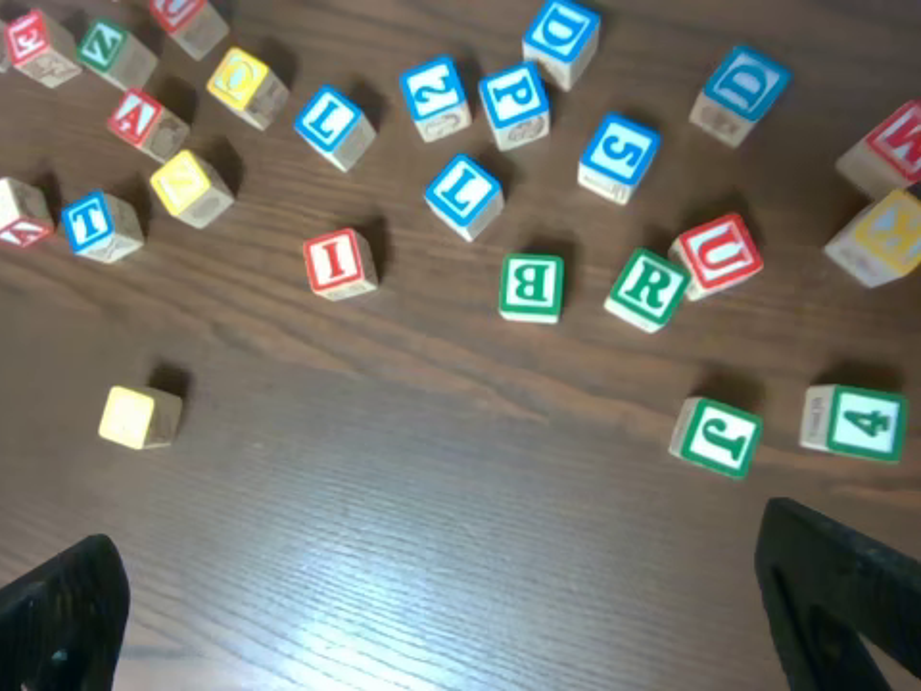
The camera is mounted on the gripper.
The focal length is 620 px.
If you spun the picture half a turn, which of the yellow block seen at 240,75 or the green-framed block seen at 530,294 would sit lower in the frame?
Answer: the yellow block
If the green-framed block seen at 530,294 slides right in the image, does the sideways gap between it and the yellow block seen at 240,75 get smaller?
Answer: no
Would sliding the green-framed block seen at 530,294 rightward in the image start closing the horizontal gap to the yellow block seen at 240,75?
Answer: no
